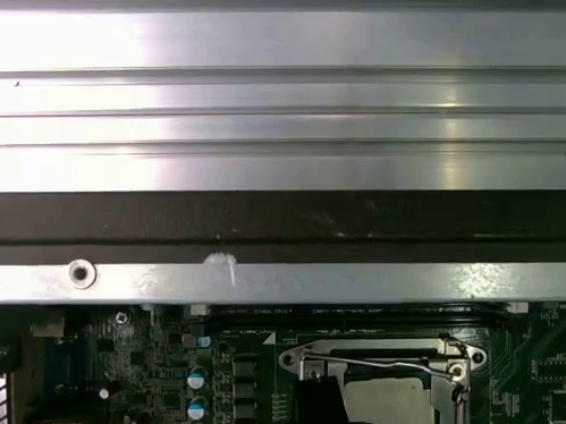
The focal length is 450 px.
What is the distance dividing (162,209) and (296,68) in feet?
0.64

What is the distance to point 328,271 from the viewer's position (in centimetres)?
7.3

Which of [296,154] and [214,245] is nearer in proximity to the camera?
[214,245]

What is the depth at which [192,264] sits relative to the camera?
7.3 centimetres

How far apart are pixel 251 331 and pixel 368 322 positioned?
0.189 feet

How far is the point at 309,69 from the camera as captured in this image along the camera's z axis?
24.8 centimetres

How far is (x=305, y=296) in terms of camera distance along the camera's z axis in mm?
73

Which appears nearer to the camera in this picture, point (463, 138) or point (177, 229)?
point (177, 229)

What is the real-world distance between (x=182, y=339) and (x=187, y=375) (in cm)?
1.8

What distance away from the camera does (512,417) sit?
219mm

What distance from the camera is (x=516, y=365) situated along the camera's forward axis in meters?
0.22

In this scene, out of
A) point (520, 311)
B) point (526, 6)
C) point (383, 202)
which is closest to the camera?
point (383, 202)

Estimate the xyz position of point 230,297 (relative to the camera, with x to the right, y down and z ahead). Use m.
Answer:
(-0.009, 0.014, 0.073)

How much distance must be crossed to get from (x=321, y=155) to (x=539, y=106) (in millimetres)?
125

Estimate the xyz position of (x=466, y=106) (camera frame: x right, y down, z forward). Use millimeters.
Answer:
(102, -59, 249)

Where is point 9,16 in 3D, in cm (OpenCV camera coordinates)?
(-14.9, -10.7, 24.8)

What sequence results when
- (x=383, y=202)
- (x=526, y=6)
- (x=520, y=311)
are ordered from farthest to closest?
(x=526, y=6) → (x=520, y=311) → (x=383, y=202)

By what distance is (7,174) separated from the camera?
0.25 metres

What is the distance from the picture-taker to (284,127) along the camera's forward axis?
0.825ft

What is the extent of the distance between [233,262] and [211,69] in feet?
0.65

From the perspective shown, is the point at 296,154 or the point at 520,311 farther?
the point at 296,154

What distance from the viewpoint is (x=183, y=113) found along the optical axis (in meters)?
0.25
